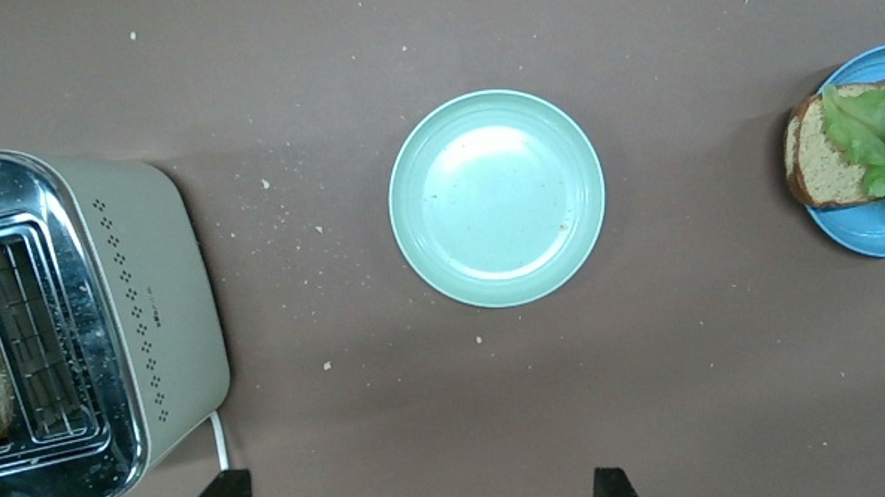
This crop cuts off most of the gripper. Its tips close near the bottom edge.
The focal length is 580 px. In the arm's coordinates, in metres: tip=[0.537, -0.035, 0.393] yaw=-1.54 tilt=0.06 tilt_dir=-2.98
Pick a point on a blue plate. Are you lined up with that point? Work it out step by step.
Blue plate: pixel (497, 191)
Going straight down, the gripper lands at: (447, 263)
Gap right in the picture ≈ 0.049 m
Gap up in the picture ≈ 0.069 m
Picture right, in the arm's axes = (cos(yaw), sin(yaw)) = (cos(-1.54), sin(-1.54)) = (0.031, -1.000)
Picture up, in the arm's axes = (-sin(yaw), cos(yaw)) = (1.000, 0.031)
Move = gap right · picture right + gap up · picture up = 0.049 · (0.031, -1.000) + 0.069 · (1.000, 0.031) = (0.071, -0.047) m
New position = tip + move = (0.537, -0.035) + (0.071, -0.047) = (0.608, -0.082) m
Distance to move = √(0.071² + (-0.047)²) = 0.085 m
Lined up (within 0.02 m)? 0.085 ≥ 0.02, so no
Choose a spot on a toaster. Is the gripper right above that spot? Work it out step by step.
Toaster: pixel (106, 358)
Going straight down, the gripper lands at: (447, 263)
Gap right in the picture ≈ -0.225 m
Gap up in the picture ≈ -0.031 m
Picture right, in the arm's axes = (cos(yaw), sin(yaw)) = (cos(-1.54), sin(-1.54)) = (0.031, -1.000)
Picture up, in the arm's axes = (-sin(yaw), cos(yaw)) = (1.000, 0.031)
Move = gap right · picture right + gap up · picture up = -0.225 · (0.031, -1.000) + (-0.031) · (1.000, 0.031) = (-0.038, 0.224) m
New position = tip + move = (0.537, -0.035) + (-0.038, 0.224) = (0.499, 0.189) m
Distance to move = √((-0.038)² + 0.224²) = 0.227 m
Lined up (within 0.02 m)? 0.227 ≥ 0.02, so no
